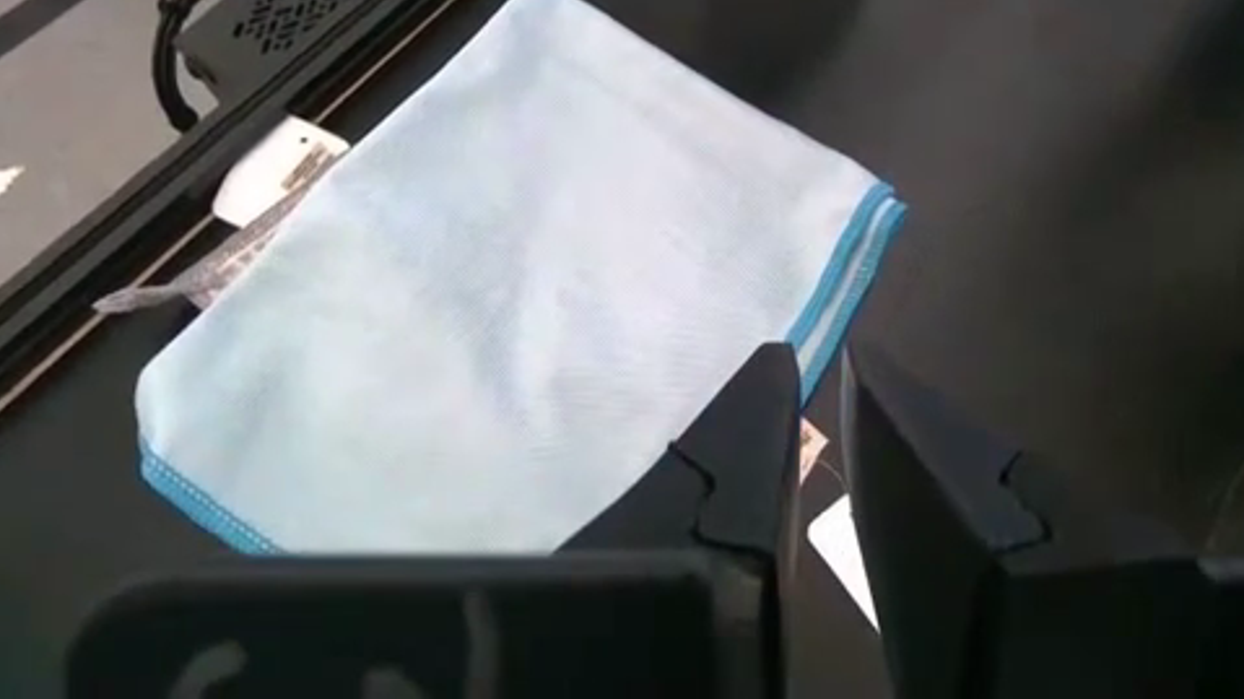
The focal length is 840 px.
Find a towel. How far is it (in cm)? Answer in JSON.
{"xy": [577, 229], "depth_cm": 30.4}
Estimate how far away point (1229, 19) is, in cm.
43.7
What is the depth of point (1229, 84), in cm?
41.6
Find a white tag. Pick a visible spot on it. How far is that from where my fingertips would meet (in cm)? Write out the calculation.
Where the fingertips would meet: pixel (822, 386), depth ≈ 11.0 cm
White tag: pixel (302, 149), depth ≈ 34.1 cm
Ahead = object depth − fingertip depth = 34.1 − 11.0 = 23.1 cm
Right of the fingertips ≈ -19.0 cm
Down from the fingertips ≈ -5.6 cm
Straight-line distance = √(ahead² + right² + down²) = √(23.1² + (-19.0)² + (-5.6)²) = 30.4 cm
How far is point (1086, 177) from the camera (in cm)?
38.1
